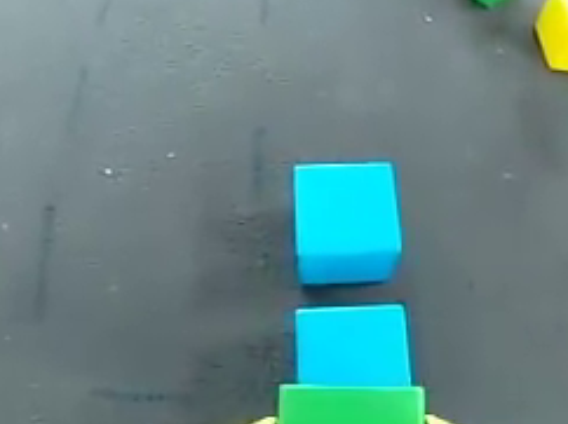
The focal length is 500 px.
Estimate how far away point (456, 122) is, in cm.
19.6
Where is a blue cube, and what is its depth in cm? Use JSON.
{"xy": [350, 244], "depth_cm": 14.3}
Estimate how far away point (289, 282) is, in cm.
16.8
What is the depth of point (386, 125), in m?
0.193
